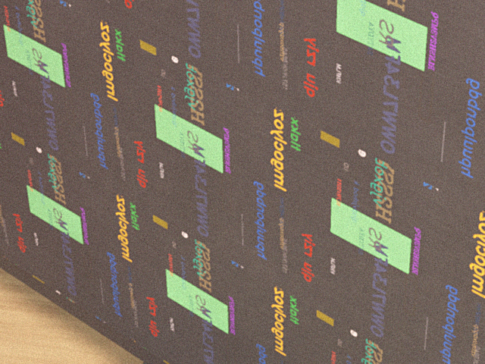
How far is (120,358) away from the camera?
0.838m

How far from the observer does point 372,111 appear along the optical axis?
51.0 cm

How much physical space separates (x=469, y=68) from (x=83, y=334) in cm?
43.7

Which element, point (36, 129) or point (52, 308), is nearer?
point (36, 129)

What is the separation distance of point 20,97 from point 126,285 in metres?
0.101

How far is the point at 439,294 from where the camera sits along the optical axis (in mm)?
536

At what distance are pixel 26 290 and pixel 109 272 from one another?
0.670ft

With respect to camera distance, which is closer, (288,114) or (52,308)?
(288,114)

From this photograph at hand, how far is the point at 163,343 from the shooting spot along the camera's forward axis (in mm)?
690

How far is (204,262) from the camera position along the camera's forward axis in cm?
63.1

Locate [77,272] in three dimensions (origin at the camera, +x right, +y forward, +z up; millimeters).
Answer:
(-80, 712, -44)

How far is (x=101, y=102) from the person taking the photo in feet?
2.043

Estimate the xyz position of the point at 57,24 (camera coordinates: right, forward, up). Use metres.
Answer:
(-0.078, 0.615, 0.066)

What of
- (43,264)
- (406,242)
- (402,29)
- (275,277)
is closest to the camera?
(402,29)

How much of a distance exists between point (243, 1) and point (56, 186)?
0.192 meters

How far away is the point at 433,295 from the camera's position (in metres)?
0.538

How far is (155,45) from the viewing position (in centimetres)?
57.6

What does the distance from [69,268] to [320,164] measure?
0.212 m

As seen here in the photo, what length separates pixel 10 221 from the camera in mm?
731

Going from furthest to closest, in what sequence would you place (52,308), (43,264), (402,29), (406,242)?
(52,308), (43,264), (406,242), (402,29)

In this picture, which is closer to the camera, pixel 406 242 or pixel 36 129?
pixel 406 242

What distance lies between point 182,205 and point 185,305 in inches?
2.38

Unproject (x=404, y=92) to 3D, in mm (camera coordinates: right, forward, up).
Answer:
(55, 494, 30)
